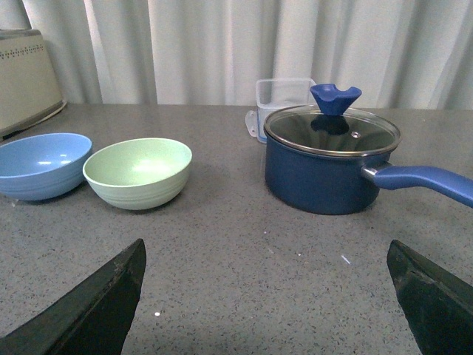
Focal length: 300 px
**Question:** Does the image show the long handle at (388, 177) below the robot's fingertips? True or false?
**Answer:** false

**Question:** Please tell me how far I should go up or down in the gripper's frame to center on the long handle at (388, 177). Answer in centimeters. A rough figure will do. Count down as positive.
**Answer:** 7

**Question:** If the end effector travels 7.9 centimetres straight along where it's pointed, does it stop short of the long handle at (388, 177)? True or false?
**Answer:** true

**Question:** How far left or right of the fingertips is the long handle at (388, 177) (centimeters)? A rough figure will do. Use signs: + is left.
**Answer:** -14

